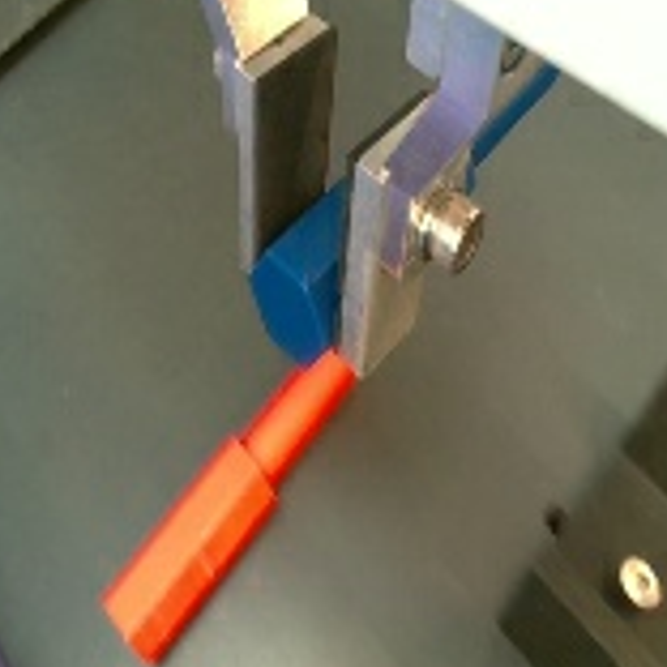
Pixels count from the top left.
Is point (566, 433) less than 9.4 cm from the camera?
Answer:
no
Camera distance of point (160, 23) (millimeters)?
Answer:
309 mm
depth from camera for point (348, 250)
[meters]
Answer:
0.132 m
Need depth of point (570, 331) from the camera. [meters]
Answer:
0.240 m
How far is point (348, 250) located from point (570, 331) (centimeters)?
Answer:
13.5 cm
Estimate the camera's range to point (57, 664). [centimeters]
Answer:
20.1 cm
